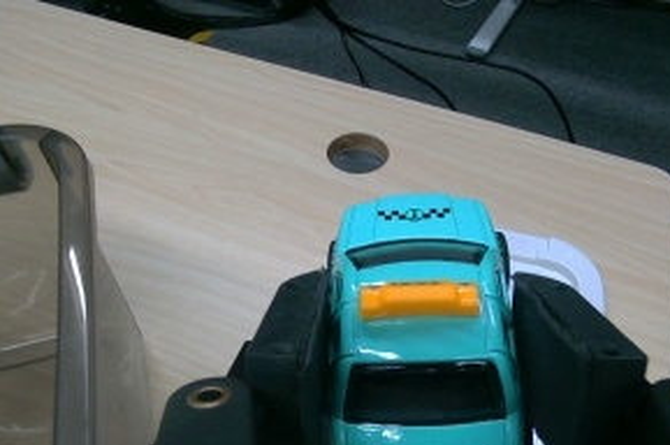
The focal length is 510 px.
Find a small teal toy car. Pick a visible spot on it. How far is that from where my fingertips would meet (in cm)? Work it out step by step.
Where the fingertips would meet: at (417, 307), depth ≈ 11.2 cm
Small teal toy car: at (427, 422), depth ≈ 8.4 cm
Ahead = object depth − fingertip depth = 8.4 − 11.2 = -2.8 cm
Right of the fingertips ≈ 0.0 cm
Down from the fingertips ≈ 1.8 cm
Total distance = √(ahead² + right² + down²) = √((-2.8)² + 0.0² + 1.8²) = 3.3 cm
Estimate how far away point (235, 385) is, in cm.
7.0
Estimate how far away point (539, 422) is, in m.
0.08
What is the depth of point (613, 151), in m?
1.36
